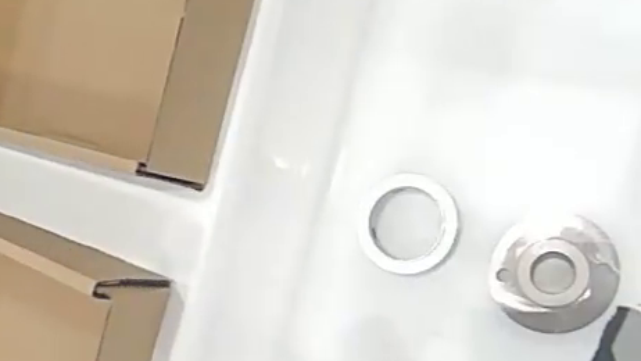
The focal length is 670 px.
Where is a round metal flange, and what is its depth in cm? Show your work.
Location: (554, 272)
Opposite edges: (490, 274), (619, 274)
Size in pixels = 619 - 490 = 129 px
Real size ≈ 5.5 cm
Depth = focal length · real size / size in pixels = 670 · 5.5 / 129 = 28.6 cm
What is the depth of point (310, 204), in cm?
35.6
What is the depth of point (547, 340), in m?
0.308
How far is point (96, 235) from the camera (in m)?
0.411
